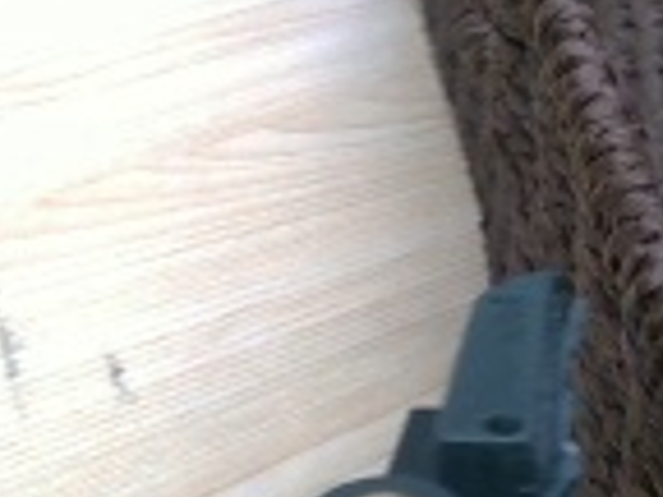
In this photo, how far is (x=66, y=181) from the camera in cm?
29.5

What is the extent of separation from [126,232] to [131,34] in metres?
0.09

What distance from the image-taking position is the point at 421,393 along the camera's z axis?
0.769ft

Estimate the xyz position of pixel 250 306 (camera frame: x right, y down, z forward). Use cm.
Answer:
(-1.8, 1.4, 25.9)

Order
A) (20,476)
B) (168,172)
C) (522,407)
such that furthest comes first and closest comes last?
(168,172)
(20,476)
(522,407)

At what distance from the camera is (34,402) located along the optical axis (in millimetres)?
246

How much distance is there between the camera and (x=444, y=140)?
294 mm

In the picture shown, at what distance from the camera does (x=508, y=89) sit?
0.634 feet

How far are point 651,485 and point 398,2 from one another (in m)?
0.27

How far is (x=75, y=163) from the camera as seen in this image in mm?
301

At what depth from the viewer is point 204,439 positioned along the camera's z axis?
23.4cm

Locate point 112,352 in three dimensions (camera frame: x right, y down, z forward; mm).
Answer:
(-49, 25, 254)

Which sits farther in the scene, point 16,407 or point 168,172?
point 168,172

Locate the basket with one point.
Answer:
[554, 158]

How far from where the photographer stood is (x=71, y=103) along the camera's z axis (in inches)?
12.54

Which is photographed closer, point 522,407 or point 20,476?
point 522,407

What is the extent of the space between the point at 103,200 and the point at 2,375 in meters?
0.06

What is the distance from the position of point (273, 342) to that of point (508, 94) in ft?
0.30
